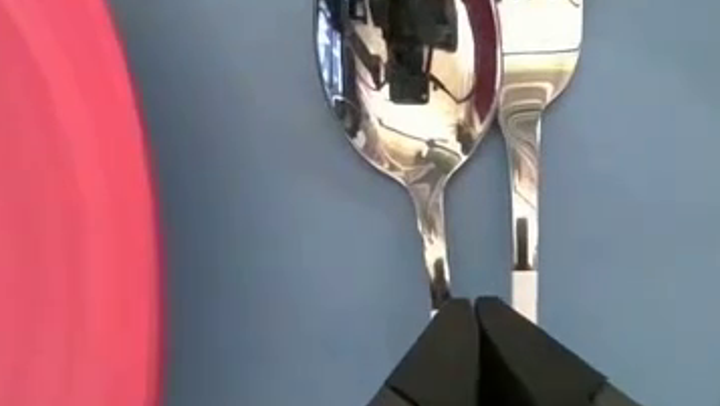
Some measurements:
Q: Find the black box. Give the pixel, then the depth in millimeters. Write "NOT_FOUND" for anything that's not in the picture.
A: NOT_FOUND
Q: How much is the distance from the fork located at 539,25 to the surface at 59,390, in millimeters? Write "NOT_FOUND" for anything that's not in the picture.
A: ~116 mm
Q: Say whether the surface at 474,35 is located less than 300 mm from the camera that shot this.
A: Yes
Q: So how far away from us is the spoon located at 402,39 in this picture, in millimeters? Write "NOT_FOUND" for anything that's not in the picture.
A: ~119 mm
